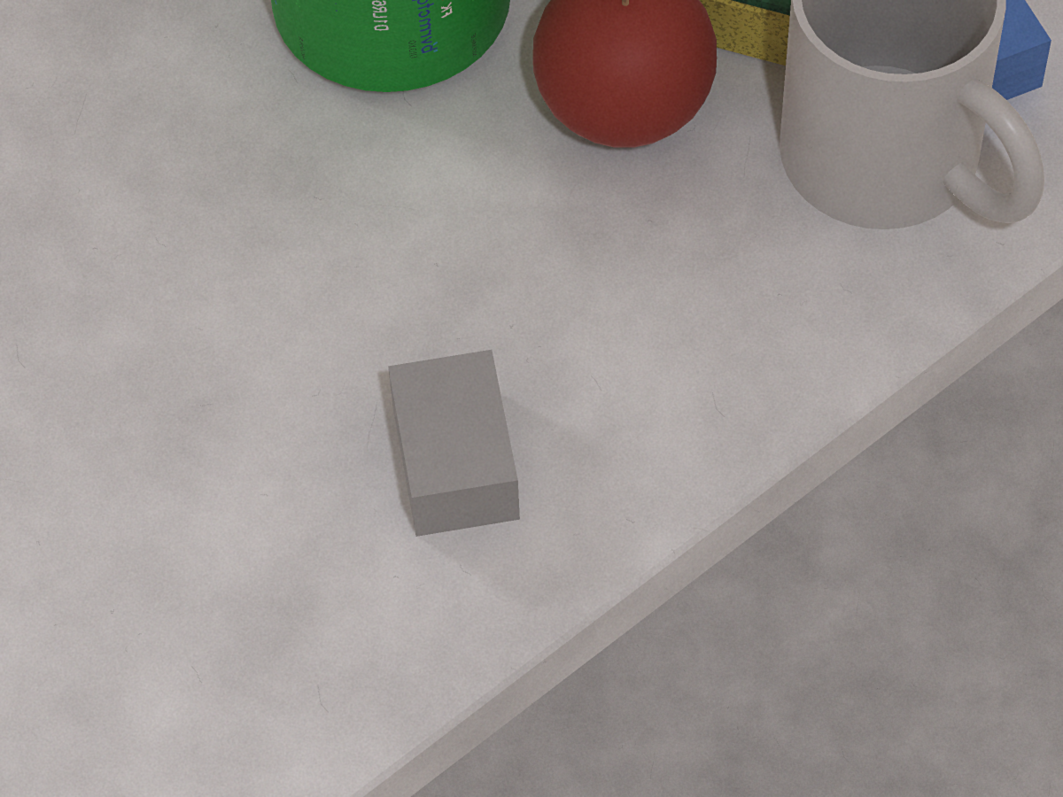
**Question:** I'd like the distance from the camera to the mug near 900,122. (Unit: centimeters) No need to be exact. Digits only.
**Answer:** 105

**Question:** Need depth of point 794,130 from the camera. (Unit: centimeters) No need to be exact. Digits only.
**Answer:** 109

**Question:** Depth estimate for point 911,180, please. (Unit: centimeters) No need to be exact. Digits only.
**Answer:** 108

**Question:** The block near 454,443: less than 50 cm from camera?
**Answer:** No.

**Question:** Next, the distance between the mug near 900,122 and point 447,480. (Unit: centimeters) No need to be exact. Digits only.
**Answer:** 19

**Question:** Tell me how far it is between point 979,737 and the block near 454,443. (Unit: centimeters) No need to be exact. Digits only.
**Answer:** 92

